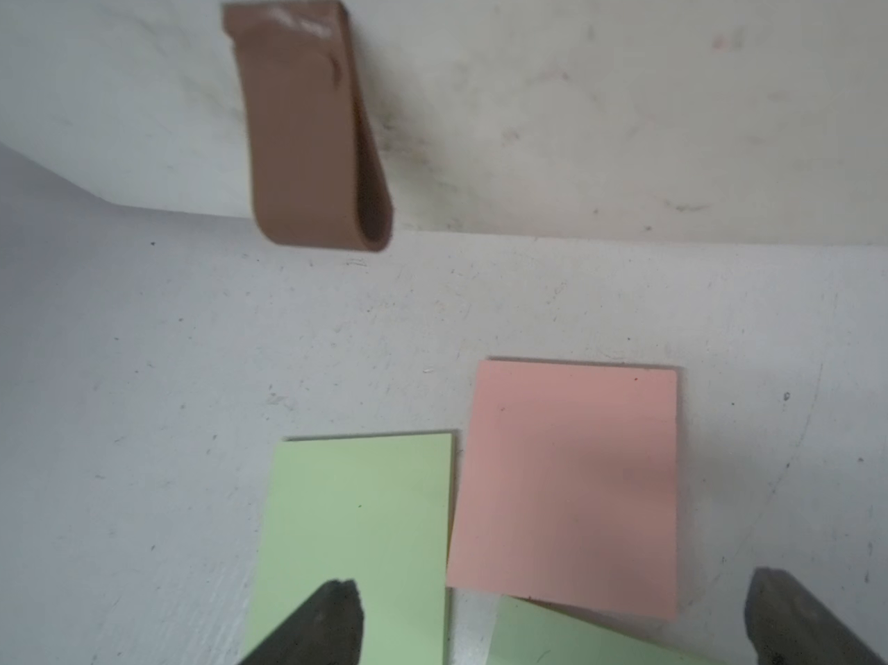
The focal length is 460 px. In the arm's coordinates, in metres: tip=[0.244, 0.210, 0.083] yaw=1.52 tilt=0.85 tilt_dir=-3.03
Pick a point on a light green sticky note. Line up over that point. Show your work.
Light green sticky note: at (357, 494)
Where the gripper would land: (563, 562)
Error right in the image ≈ -0.078 m
Error up in the image ≈ 0.020 m
Image right, in the arm's axes = (cos(yaw), sin(yaw)) = (cos(1.52), sin(1.52)) = (0.051, 0.999)
Image up, in the arm's axes = (-sin(yaw), cos(yaw)) = (-0.999, 0.051)
Move = error right × image right + error up × image up = -0.078 × (0.051, 0.999) + 0.020 × (-0.999, 0.051) = (-0.024, -0.077) m
Goal = tip + move = (0.244, 0.210) + (-0.024, -0.077) = (0.220, 0.133) m
Distance to move = √((-0.024)² + (-0.077)²) = 0.081 m
Lined up already (within 0.02 m)? 0.081 ≥ 0.02, so no
